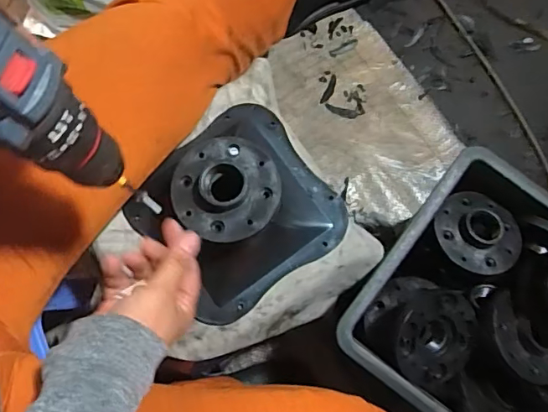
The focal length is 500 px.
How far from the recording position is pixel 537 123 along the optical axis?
2.653ft

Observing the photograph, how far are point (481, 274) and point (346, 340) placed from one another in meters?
0.174

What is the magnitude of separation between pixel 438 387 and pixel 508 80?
54.4cm

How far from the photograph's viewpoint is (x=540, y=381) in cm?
49.2

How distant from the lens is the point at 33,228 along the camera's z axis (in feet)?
1.372

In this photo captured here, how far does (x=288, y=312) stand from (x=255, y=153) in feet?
0.567

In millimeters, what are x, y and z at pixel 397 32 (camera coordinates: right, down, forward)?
(212, -298, 860)

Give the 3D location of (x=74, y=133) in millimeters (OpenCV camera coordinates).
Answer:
(-112, -40, 281)

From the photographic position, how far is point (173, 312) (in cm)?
38.3

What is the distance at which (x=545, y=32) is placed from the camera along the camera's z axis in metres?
0.850

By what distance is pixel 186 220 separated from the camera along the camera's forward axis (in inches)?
17.24

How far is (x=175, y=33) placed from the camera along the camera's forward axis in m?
0.471

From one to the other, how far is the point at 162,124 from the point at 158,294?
0.184m

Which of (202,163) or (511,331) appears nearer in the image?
(202,163)

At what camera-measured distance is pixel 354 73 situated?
831mm

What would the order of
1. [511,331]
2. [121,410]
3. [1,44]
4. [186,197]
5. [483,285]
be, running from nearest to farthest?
[1,44], [121,410], [186,197], [511,331], [483,285]

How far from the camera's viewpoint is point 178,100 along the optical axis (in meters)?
0.491

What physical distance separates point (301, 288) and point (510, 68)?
0.588 meters

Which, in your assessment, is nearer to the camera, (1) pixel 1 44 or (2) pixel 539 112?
(1) pixel 1 44

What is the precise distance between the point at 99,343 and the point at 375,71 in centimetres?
65.3

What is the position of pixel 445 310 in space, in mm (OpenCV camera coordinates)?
(170, 104, 496)

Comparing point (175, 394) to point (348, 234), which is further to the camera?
point (348, 234)

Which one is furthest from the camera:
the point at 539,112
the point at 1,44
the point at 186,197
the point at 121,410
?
the point at 539,112
